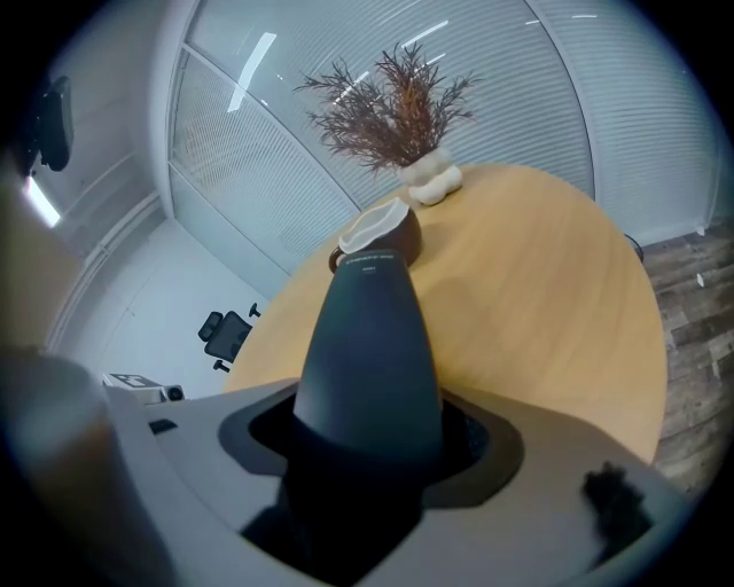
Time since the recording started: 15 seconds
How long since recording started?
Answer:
15 seconds
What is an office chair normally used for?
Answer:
Sitting at a desk
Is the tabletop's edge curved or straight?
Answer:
The tabletop's edge is curved.
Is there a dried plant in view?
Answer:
Yes, there is a reddish-brown dried plant in view.
Is the spot at pixel x=494, y=330 or the spot at pixel x=380, y=201 the nearer one?
Answer:
The spot at pixel x=494, y=330
